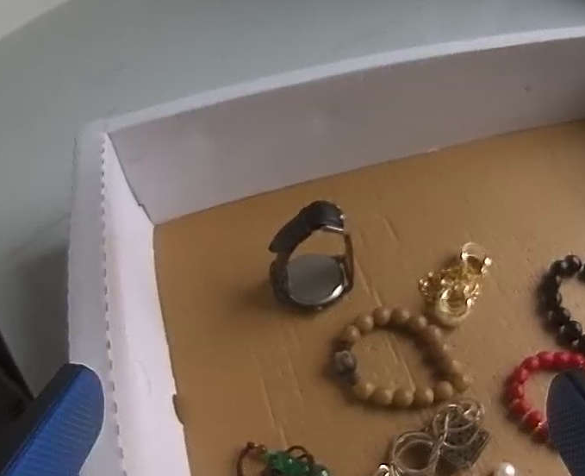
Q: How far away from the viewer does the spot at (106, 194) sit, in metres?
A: about 0.284 m
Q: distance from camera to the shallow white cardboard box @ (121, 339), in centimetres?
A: about 23.8 cm
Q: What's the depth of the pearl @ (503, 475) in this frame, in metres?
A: about 0.252 m
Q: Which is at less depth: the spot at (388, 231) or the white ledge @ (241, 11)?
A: the spot at (388, 231)
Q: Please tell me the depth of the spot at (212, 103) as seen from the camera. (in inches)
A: about 12.5 in
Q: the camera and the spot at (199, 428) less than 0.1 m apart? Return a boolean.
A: false
